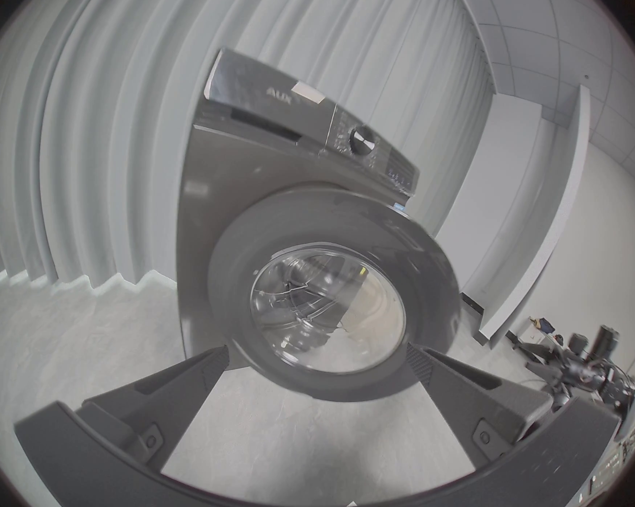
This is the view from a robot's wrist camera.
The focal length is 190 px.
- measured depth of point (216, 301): 352 mm
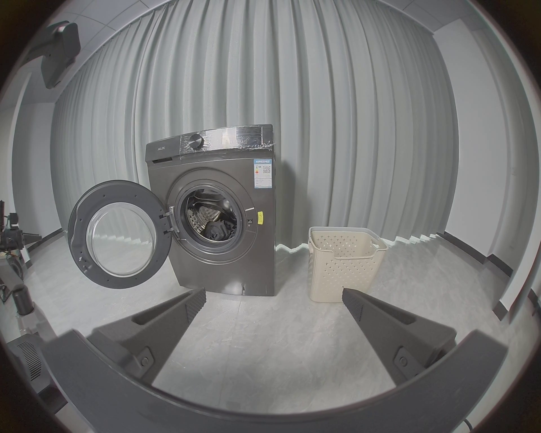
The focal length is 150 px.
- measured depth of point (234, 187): 570 mm
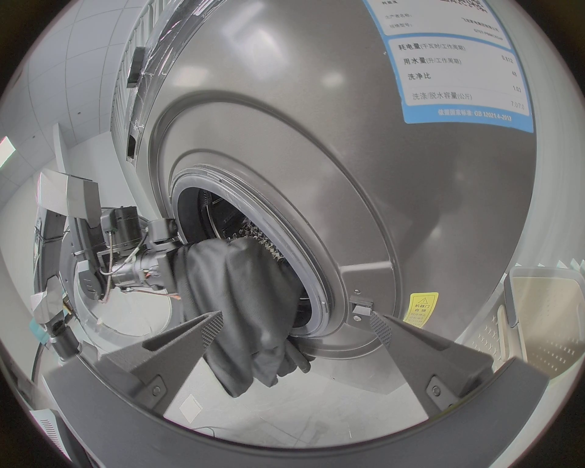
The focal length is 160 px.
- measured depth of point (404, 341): 60 mm
